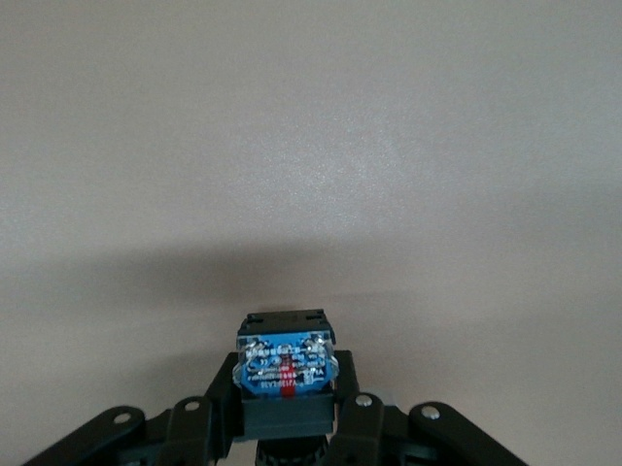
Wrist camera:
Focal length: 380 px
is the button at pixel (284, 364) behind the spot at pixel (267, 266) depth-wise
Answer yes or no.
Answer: No
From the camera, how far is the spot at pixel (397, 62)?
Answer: ~18.9 centimeters
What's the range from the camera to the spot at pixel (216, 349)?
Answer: ~19.1 centimeters
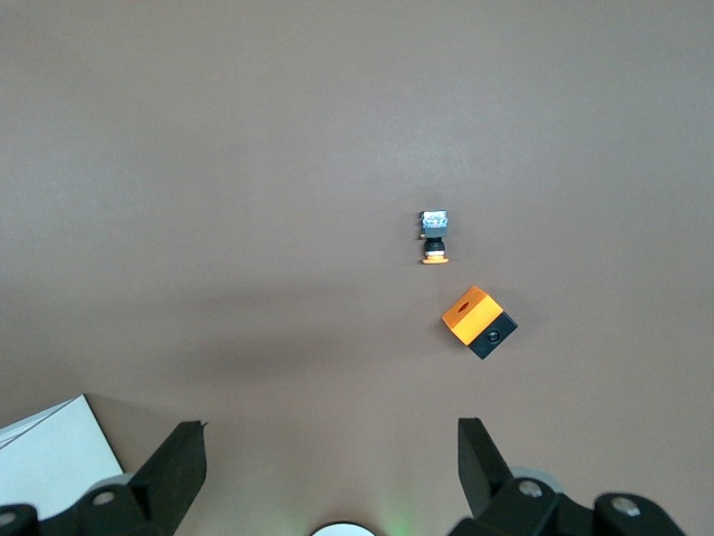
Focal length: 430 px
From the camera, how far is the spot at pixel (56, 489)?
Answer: ~57.4 centimeters
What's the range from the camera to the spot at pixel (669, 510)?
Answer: ~72.5 centimeters
